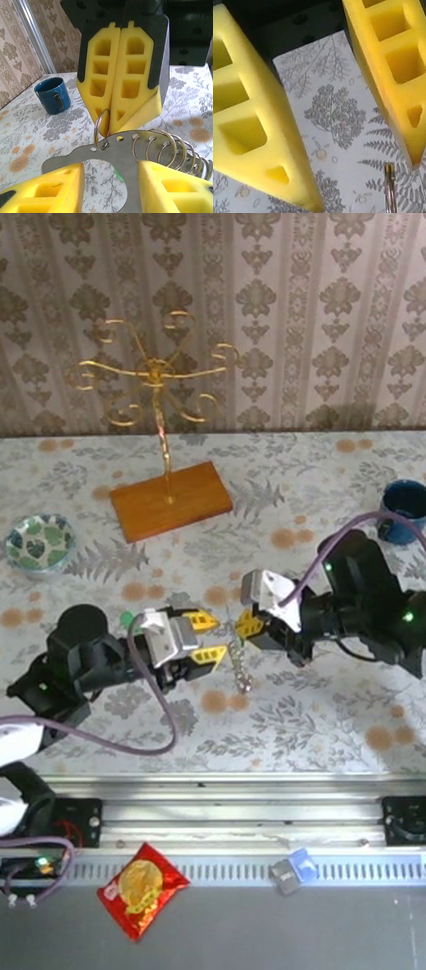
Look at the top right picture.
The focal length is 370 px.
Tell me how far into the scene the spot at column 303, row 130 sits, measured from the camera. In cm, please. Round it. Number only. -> 36
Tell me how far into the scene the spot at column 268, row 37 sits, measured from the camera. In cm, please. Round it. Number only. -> 15
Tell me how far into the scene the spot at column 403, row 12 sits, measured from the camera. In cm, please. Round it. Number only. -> 11
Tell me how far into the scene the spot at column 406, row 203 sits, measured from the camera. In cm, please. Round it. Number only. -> 31
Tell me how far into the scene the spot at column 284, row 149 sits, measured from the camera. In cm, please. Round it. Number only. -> 10
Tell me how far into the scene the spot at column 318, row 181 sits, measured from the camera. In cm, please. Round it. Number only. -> 33
